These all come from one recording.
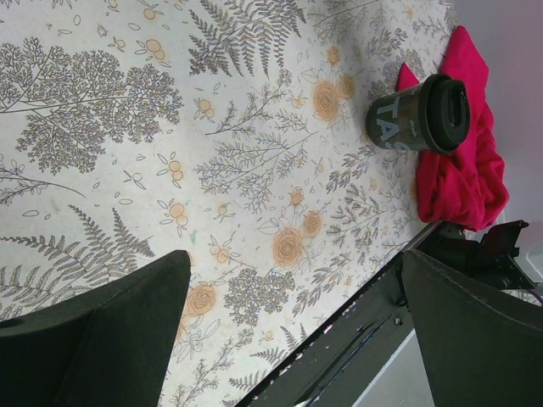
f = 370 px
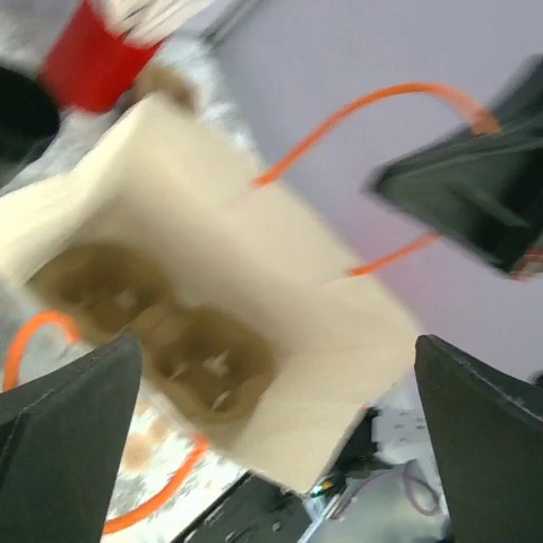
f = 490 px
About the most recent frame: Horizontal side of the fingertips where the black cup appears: left
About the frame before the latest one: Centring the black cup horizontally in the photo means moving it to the left.
